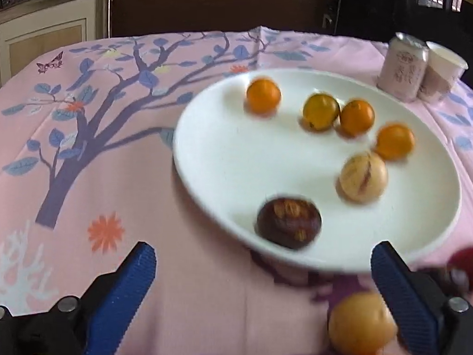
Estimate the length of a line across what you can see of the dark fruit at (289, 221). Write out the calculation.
Actual span ~ 3.9 cm
Edges: (261, 208), (318, 234)
Apparent span = sqrt((318 - 261)**2 + (234 - 208)**2) = 63 px
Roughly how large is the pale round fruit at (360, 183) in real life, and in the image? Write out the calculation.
Actual span ~ 4.3 cm
Edges: (351, 203), (376, 153)
Apparent span = sqrt((376 - 351)**2 + (203 - 153)**2) = 56 px
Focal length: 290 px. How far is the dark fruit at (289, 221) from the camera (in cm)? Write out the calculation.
Distance = focal length * actual span / apparent span = 290 * 3.9 / 63 = 18.0 cm
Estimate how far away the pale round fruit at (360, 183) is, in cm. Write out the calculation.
Distance = focal length * actual span / apparent span = 290 * 4.3 / 56 = 22.3 cm
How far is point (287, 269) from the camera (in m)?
0.181
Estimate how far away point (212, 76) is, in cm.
36.1
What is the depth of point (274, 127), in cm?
28.5
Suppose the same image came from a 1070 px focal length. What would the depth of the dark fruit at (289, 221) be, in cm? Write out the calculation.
Distance = focal length * actual span / apparent span = 1070 * 3.9 / 63 = 66.2 cm
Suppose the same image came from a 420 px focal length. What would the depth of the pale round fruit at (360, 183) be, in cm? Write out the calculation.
Distance = focal length * actual span / apparent span = 420 * 4.3 / 56 = 32.2 cm
